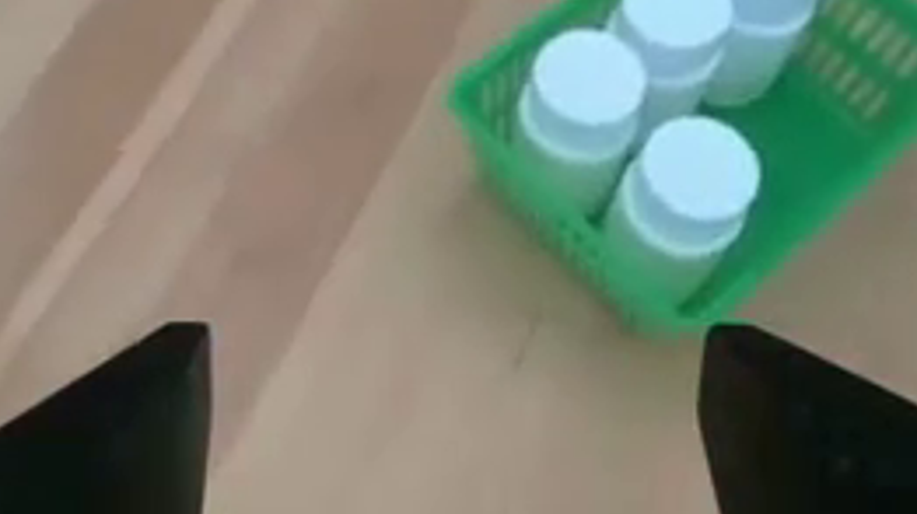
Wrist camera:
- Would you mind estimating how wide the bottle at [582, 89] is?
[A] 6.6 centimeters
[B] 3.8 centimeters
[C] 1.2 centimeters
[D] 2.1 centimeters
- B
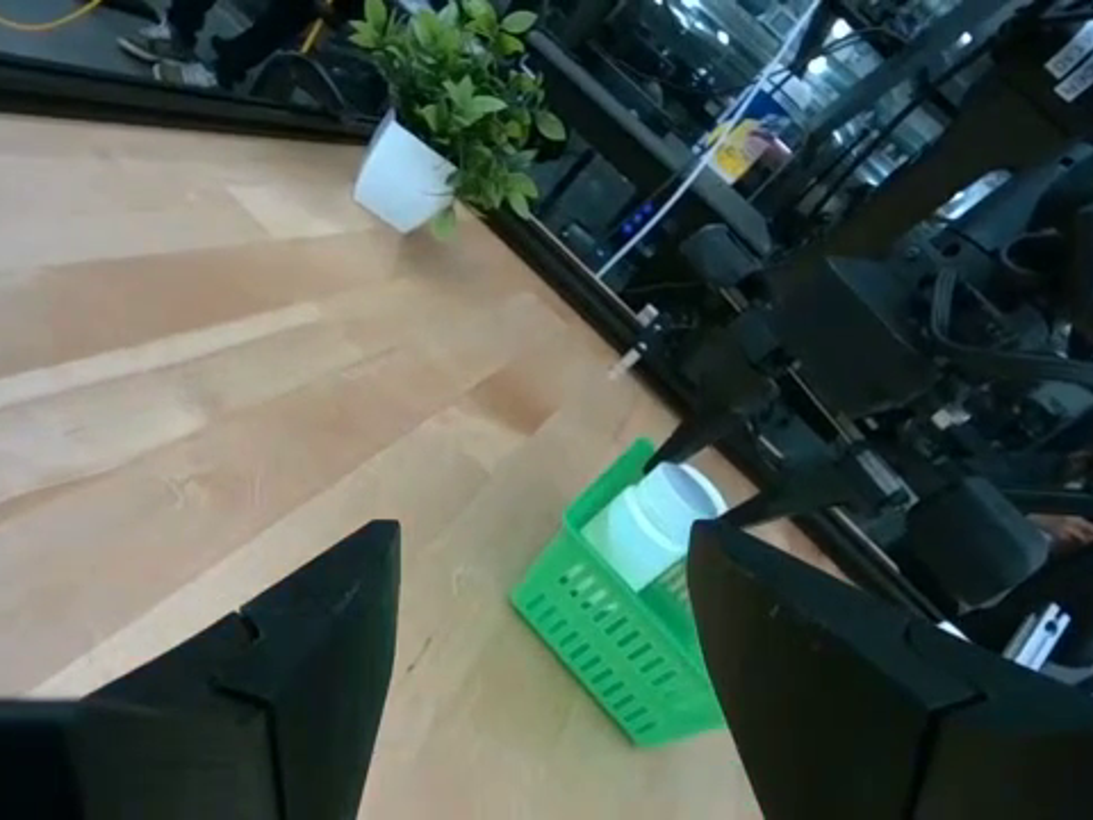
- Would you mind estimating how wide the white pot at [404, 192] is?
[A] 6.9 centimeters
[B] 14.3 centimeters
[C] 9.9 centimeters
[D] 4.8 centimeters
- A
